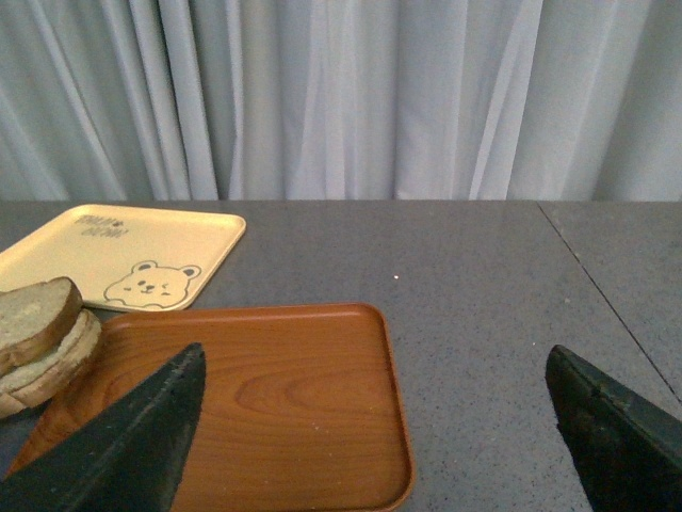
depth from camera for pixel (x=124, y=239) 24.3 in
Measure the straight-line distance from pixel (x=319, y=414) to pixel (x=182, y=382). 11.8 in
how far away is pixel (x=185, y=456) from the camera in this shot 3.5 in
